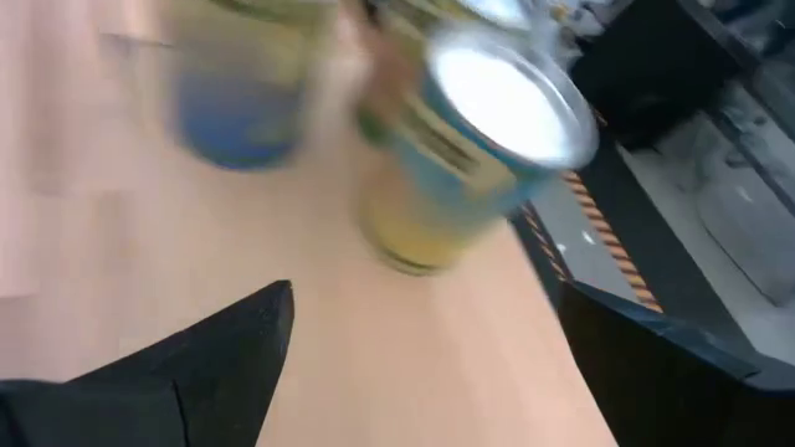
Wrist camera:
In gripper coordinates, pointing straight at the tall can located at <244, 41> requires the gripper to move up.
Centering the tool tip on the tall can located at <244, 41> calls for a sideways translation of 6.3 cm to the left.
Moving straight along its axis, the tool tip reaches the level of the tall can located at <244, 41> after 5.8 cm.
